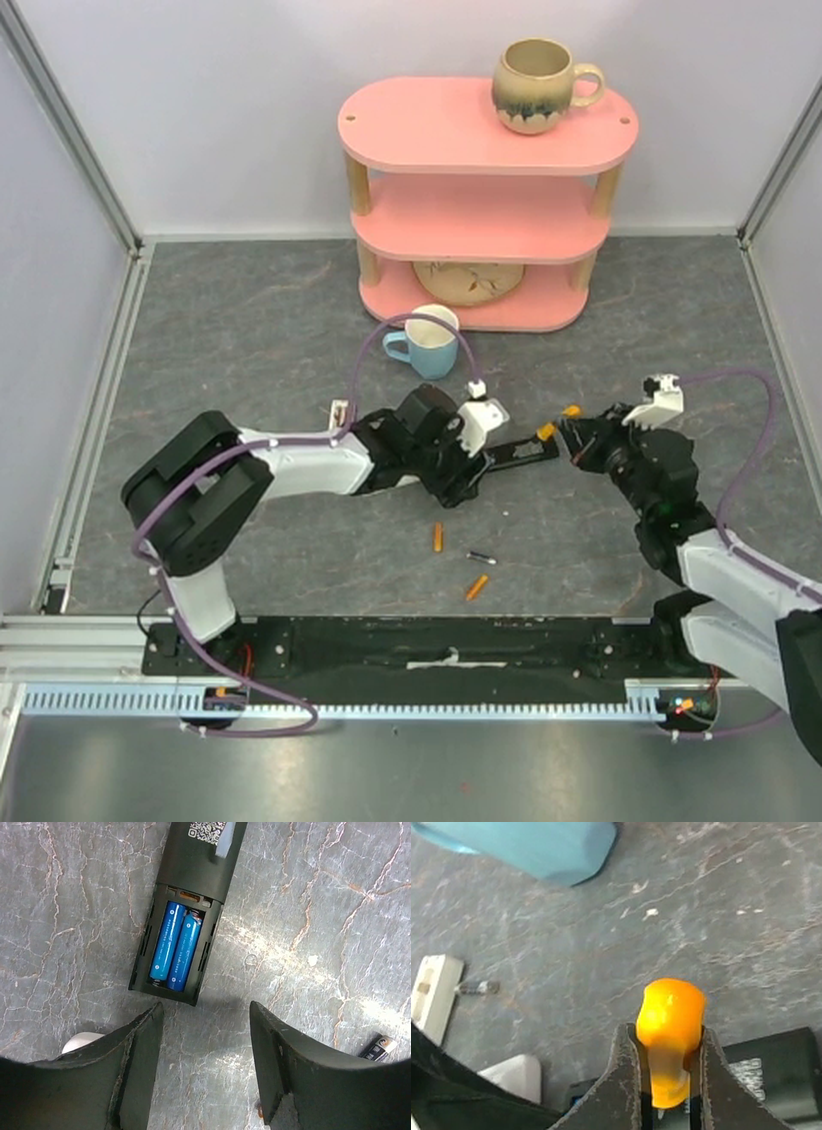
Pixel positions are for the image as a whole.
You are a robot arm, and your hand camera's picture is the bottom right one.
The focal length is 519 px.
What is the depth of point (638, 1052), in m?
0.130
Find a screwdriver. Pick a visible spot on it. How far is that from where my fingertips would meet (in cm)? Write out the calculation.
Where the fingertips would meet: pixel (673, 1039), depth ~ 14.9 cm
Screwdriver: pixel (669, 1018), depth ~ 11.6 cm
Ahead = object depth - fingertip depth = 11.6 - 14.9 = -3.3 cm
Right of the fingertips ~ 0.0 cm
Down from the fingertips ~ -0.9 cm
Distance = sqrt(ahead**2 + right**2 + down**2) = sqrt((-3.3)**2 + 0.0**2 + (-0.9)**2) = 3.4 cm
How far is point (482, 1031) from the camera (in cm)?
38.4
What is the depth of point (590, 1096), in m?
0.101
